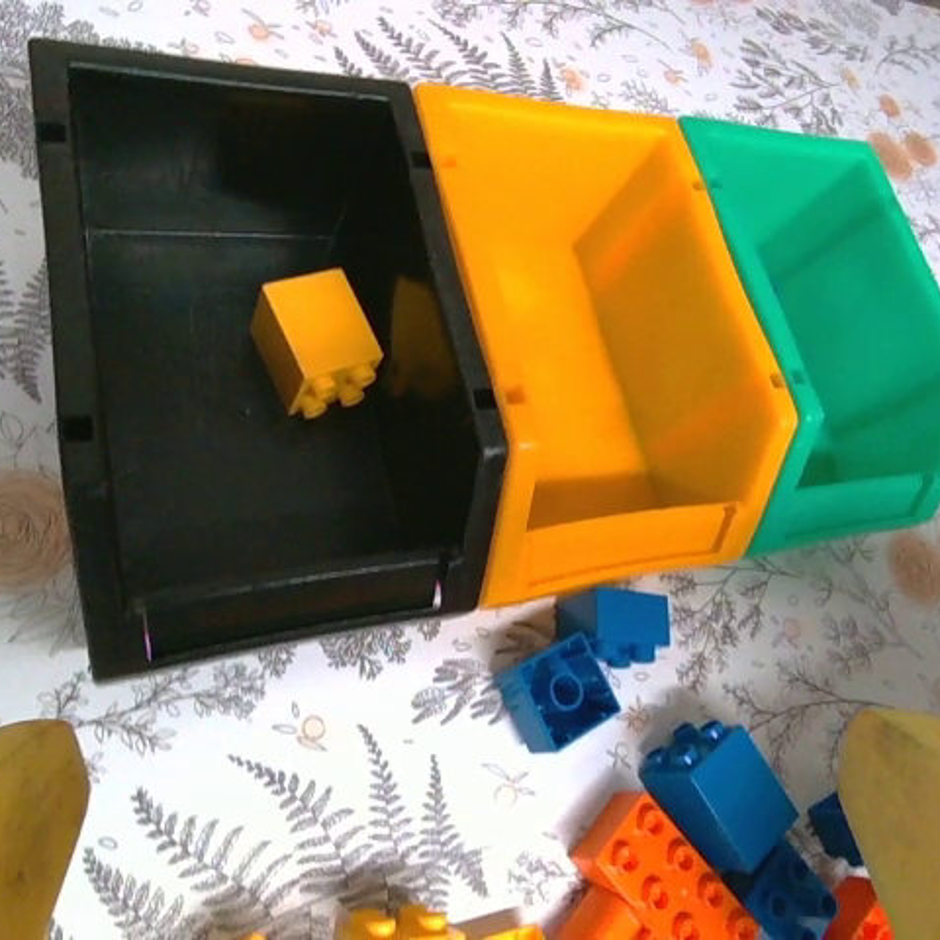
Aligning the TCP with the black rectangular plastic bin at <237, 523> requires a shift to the left.
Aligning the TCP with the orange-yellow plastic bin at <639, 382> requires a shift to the right.
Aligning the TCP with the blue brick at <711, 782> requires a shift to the right.
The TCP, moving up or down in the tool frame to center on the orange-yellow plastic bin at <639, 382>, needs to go 4.1 cm down.
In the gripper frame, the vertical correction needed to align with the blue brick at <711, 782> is 14.3 cm down.
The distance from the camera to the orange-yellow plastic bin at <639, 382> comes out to 34.0 cm.
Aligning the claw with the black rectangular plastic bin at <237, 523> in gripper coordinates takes 7.6 cm left and 6.1 cm down.
